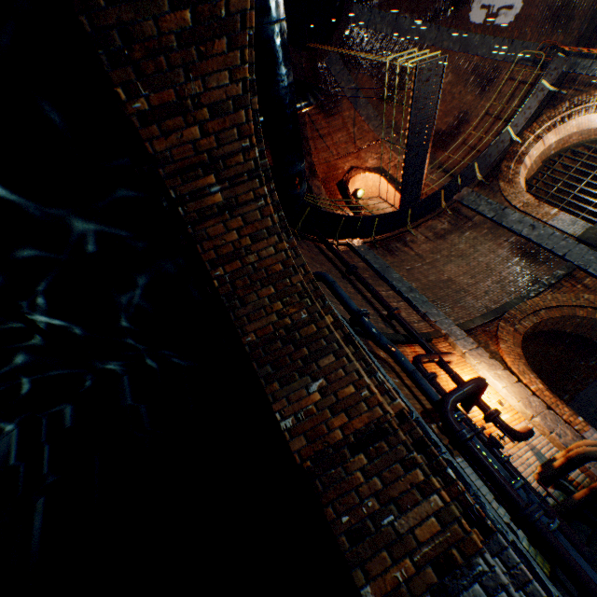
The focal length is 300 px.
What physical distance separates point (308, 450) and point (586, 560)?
4.58 metres

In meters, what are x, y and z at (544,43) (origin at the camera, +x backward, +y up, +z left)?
(-11.24, 9.61, -9.26)

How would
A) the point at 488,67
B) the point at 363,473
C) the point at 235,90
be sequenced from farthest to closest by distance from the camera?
the point at 488,67 → the point at 363,473 → the point at 235,90

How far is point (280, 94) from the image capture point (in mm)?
4574

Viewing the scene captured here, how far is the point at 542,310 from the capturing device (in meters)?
9.21

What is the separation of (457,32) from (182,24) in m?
16.7

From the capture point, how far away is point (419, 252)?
11656 mm

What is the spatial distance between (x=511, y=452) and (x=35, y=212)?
787 cm

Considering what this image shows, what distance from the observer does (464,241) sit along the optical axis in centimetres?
1161

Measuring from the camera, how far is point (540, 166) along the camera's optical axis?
13.6 meters

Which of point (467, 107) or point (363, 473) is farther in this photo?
point (467, 107)

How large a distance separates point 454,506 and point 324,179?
1360 centimetres

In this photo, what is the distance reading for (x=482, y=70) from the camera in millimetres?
12750

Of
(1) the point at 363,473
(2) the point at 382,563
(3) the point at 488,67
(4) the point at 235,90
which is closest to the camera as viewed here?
(4) the point at 235,90

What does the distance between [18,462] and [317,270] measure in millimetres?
6770

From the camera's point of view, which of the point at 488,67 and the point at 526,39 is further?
the point at 488,67

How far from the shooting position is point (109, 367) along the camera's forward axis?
369 centimetres

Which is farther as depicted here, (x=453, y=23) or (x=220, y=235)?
(x=453, y=23)

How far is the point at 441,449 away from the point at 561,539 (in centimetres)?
249

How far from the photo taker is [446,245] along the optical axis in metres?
11.7

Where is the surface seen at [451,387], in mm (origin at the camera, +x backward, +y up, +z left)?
(-6688, -1996, -3417)

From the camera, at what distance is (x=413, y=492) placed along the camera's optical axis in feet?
7.12

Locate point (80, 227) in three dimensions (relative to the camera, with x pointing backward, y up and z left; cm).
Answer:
(-248, 59, 181)
